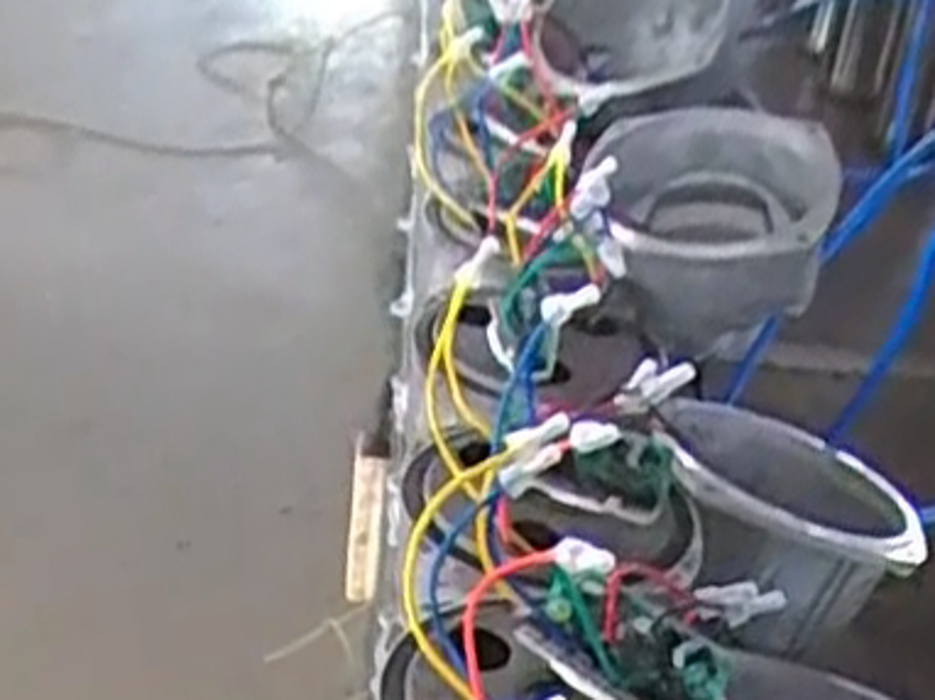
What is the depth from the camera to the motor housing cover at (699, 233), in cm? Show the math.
Opposite edges: (585, 166), (841, 166)
True size across the view ≈ 14.0 cm
Size in the image = 841 − 585 = 256 px
Focal length ≈ 1530 px
Depth = focal length × true size / size in the image = 1530 × 14.0 / 256 = 83.7 cm
